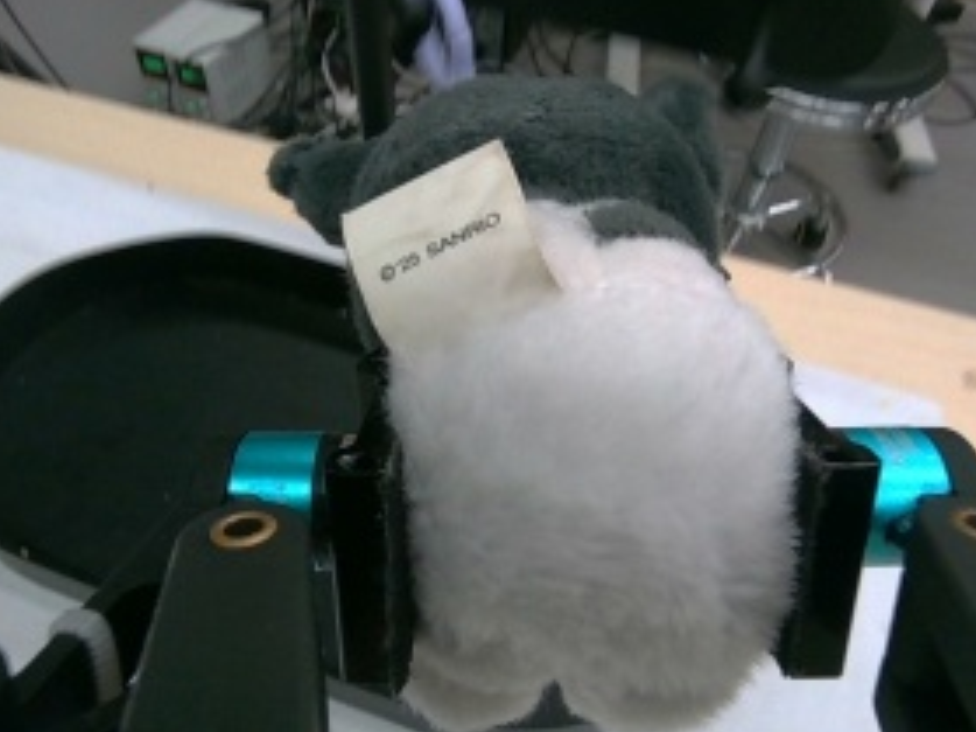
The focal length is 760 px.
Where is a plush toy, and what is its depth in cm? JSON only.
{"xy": [592, 418], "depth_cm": 7.2}
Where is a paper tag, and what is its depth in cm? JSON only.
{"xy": [453, 274], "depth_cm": 7.7}
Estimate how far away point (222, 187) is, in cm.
43.0
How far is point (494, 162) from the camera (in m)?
0.078
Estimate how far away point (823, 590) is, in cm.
7.9
